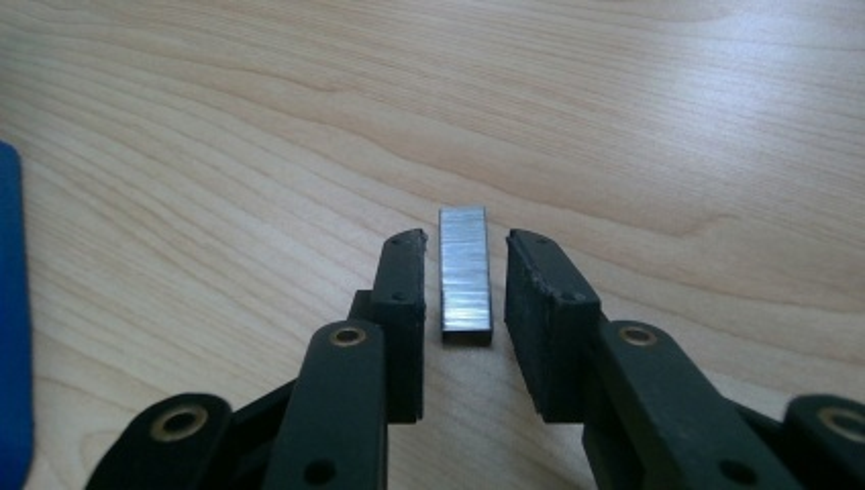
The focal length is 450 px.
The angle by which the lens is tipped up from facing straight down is 31 degrees.
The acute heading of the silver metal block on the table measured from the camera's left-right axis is 90 degrees.
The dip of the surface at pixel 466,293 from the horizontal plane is 4 degrees.
